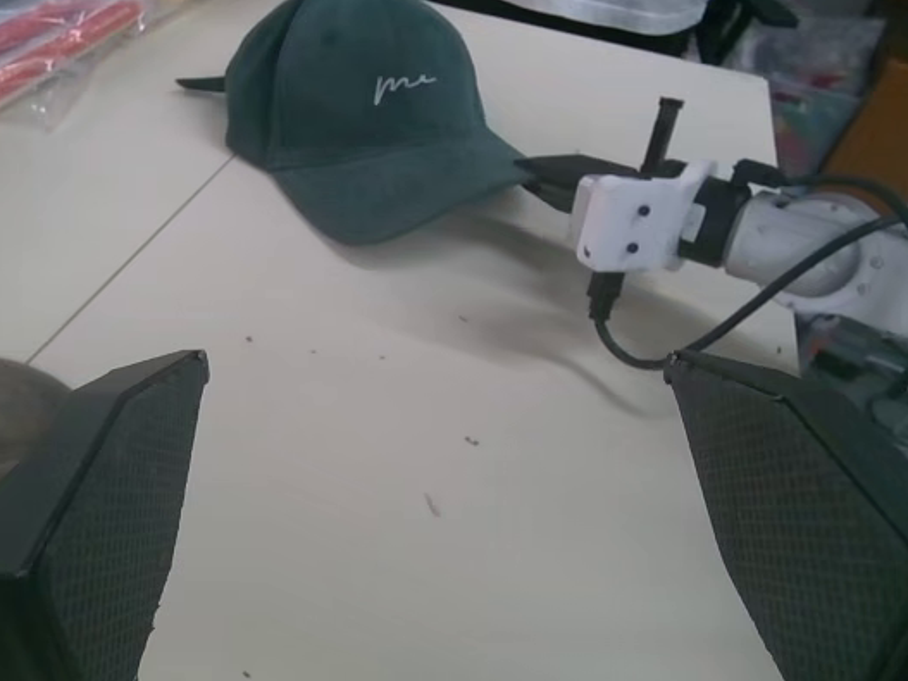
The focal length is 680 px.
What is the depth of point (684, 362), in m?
0.10
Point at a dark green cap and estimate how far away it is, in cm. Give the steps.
Position in the image: (352, 87)
Edges: (281, 185), (464, 45)
Span in the image = sqrt((464 - 281)^2 + (185 - 45)^2) = 230 px
Actual span: about 15.1 cm
Distance from the camera = focal length * actual span / span in the image = 680 * 15.1 / 230 = 44.6 cm
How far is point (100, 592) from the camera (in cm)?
6.6
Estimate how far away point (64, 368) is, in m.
0.33
